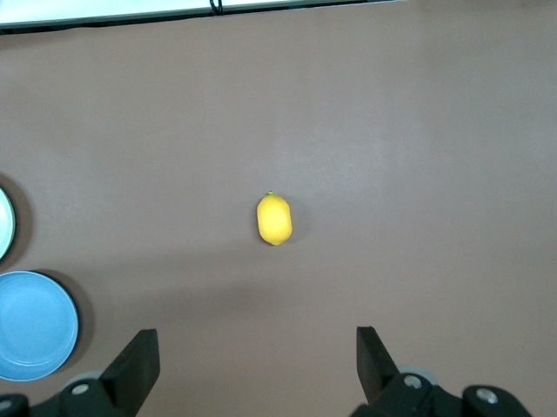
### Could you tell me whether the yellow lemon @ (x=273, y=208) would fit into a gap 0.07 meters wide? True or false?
True

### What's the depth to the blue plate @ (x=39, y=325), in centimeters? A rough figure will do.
Depth: 62 centimeters.

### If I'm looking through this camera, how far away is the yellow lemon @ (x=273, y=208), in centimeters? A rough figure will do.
That's 57 centimeters.

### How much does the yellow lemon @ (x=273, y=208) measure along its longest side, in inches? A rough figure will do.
close to 4 inches

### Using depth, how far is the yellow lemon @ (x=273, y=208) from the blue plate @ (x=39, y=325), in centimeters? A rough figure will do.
I'd say 49 centimeters.

